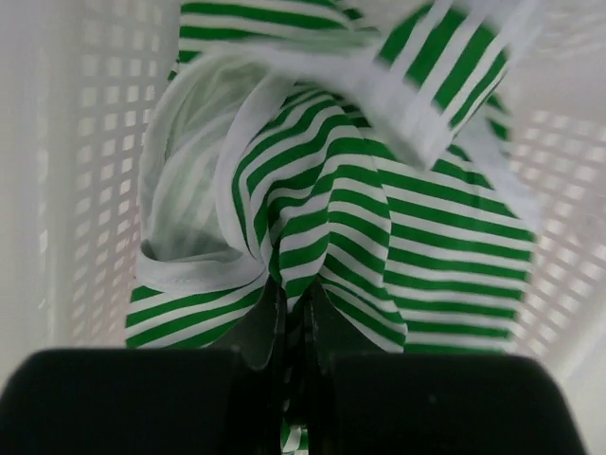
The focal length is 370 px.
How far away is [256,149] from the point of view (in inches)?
5.07

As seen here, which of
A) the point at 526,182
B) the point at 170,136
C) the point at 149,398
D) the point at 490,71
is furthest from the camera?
the point at 526,182

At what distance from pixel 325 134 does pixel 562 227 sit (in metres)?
0.15

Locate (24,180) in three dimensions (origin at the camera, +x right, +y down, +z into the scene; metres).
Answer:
(-0.176, -0.032, 0.229)

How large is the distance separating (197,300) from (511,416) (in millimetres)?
131

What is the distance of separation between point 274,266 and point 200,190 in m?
0.05

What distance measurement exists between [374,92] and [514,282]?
0.12 m

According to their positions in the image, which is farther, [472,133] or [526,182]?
[526,182]

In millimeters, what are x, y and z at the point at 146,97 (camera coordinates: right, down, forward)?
(-75, -64, 174)

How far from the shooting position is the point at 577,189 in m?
0.19

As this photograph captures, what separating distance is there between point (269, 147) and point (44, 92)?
6.56 inches

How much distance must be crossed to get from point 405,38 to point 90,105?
121 millimetres

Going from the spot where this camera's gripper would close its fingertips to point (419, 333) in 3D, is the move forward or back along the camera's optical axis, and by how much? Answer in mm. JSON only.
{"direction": "forward", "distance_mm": 23}

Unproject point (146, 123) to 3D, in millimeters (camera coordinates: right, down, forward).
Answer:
(-78, -53, 181)

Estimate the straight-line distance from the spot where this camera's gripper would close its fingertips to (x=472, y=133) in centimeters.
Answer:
9.6

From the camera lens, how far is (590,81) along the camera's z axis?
18.4 cm

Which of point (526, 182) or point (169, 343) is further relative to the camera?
point (526, 182)

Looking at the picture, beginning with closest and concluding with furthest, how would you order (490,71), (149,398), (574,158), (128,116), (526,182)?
(149,398) → (490,71) → (128,116) → (574,158) → (526,182)

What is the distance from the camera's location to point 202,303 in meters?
0.15

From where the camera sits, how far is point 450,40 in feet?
0.38

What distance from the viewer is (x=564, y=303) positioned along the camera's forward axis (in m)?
0.19

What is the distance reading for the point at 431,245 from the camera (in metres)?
0.16

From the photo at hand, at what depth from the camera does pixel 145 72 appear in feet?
0.55

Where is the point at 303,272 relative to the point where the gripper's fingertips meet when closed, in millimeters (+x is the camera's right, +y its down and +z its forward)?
(2, -7, -41)

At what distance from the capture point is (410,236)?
0.515ft

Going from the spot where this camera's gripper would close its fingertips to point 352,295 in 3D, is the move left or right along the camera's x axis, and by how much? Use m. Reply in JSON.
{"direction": "right", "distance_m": 0.020}
